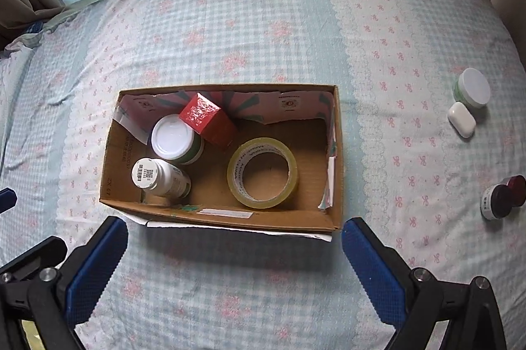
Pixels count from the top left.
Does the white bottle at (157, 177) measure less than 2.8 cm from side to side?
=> no
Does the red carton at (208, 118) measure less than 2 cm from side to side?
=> no
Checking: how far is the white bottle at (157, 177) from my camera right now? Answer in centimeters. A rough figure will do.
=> ~30 cm
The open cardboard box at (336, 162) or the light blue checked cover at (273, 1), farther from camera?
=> the light blue checked cover
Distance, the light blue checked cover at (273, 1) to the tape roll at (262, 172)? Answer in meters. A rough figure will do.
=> ~0.34 m
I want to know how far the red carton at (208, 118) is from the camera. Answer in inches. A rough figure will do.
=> ~12 in
